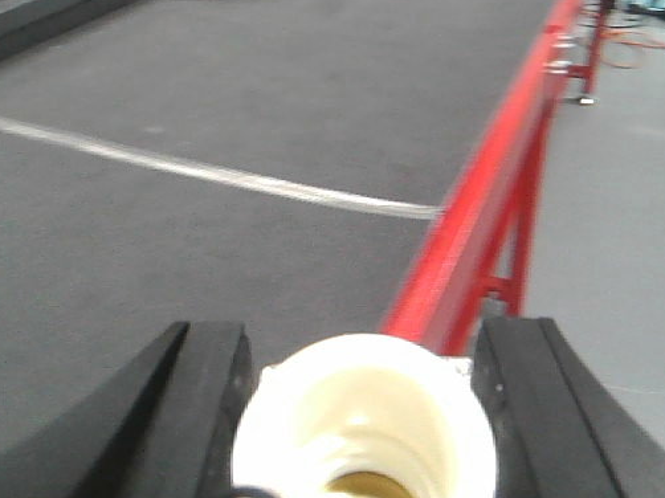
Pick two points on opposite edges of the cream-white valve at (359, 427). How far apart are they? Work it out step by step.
Actual span ≈ 3.9 cm
Endpoints: (239, 427), (490, 427)
Apparent span = 490 - 239 = 251 px
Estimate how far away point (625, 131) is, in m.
2.371
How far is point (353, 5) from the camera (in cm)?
139.4
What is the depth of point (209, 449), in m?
0.088
